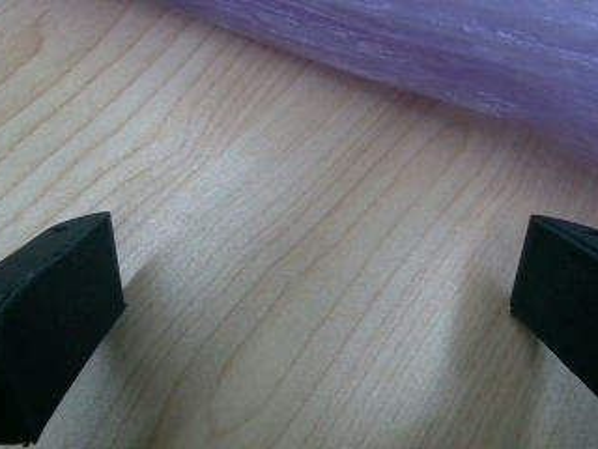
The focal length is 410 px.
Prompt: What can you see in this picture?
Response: Two dark gripper fingers, a wood-grain surface, and part of something shiny and purple along the top.

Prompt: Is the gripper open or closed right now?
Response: It is open, with its two fingers far apart.

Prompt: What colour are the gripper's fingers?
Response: Black

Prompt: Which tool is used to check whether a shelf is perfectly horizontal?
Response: A spirit level

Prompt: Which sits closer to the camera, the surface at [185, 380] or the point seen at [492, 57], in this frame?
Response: The surface at [185, 380].

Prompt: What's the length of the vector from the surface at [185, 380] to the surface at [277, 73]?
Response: ~9.1 centimeters.

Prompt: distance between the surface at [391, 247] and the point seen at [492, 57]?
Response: ~5.9 centimeters.

